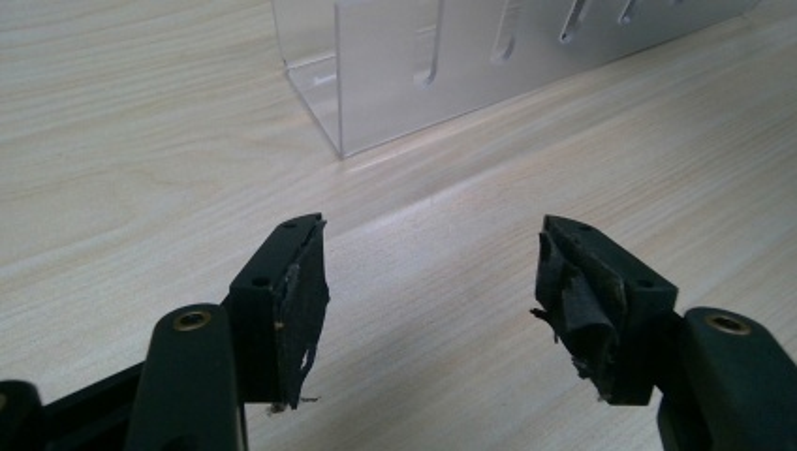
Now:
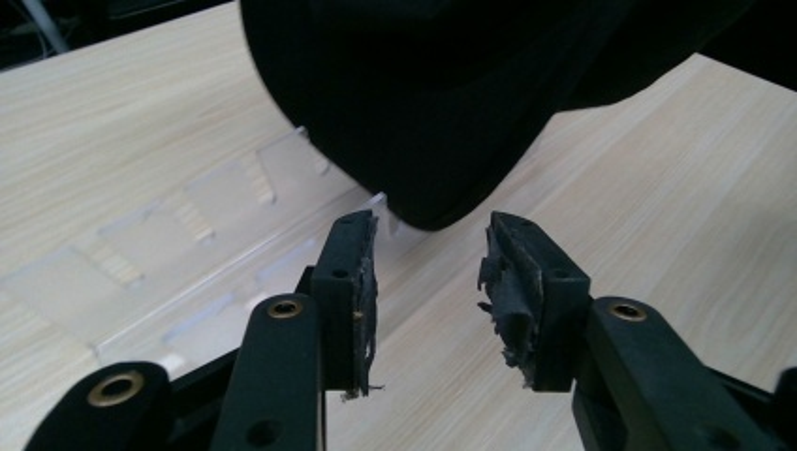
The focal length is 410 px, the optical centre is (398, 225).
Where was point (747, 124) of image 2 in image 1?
out of view
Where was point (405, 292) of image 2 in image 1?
[601, 101]
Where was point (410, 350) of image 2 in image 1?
[609, 149]
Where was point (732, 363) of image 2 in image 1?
out of view
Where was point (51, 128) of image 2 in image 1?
out of view
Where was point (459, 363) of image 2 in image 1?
[662, 172]
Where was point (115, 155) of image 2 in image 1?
out of view
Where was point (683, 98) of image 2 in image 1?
out of view
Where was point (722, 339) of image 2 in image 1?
out of view
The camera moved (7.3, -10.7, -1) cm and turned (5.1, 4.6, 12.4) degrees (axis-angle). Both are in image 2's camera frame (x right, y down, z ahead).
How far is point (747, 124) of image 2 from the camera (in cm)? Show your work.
In image 1: out of view, so can't triangulate
Depth ≈ 34.7 cm
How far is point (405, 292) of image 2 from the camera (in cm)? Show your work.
In image 1: (601, 101)
Lens distortion: small
With the camera's turn undone = (601, 101) rotated by (-5.1, -4.6, -12.4) degrees = (532, 108)
Shift in y = 108 - 292 = -184 px
Pixels from centre = 108 - 225 = -117 px
Depth = (focal length * move down - pixels from centre * move ahead) / shift = (410 * (-10.7) - (-117) * (-1)) / (-184) = (-4387 - 117) / (-184) = -4504 / (-184) = 24.5 cm
